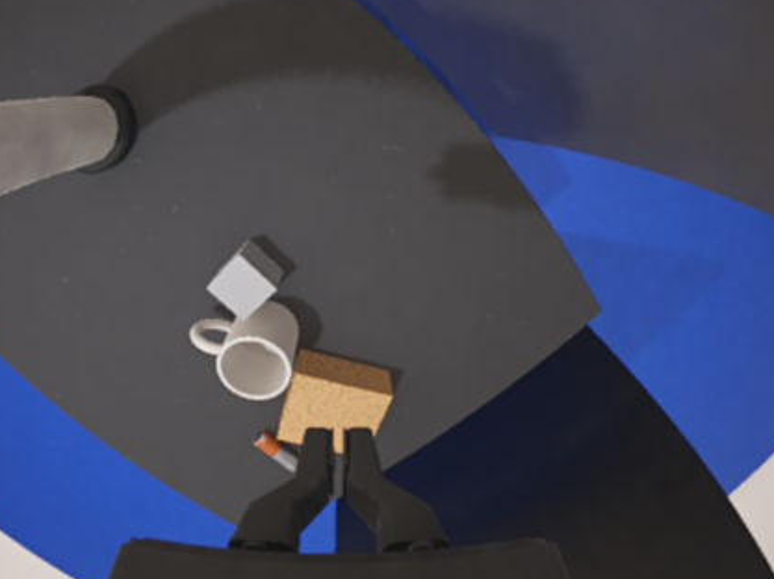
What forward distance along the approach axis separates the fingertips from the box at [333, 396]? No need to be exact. Something like 0.24 m.
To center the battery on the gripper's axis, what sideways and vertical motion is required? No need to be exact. Approximately 0.08 m left and 0.29 m down.
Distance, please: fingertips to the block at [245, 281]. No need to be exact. Distance is 0.26 m.
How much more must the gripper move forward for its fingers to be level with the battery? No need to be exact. 0.27 m along the approach axis.
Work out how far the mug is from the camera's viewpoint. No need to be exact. That's 0.43 m.
